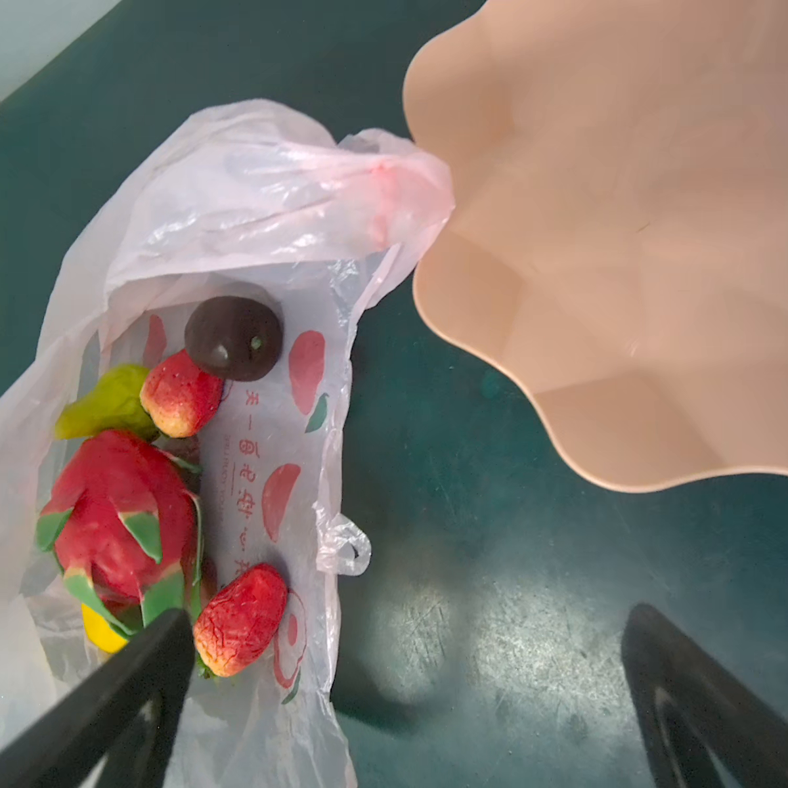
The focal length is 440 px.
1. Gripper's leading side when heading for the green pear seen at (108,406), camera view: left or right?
left
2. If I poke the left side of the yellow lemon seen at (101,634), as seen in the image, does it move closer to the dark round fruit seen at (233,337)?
yes
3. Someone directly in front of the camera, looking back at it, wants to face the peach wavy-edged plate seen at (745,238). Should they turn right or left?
left
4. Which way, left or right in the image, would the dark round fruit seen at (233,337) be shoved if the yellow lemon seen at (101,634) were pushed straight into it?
right
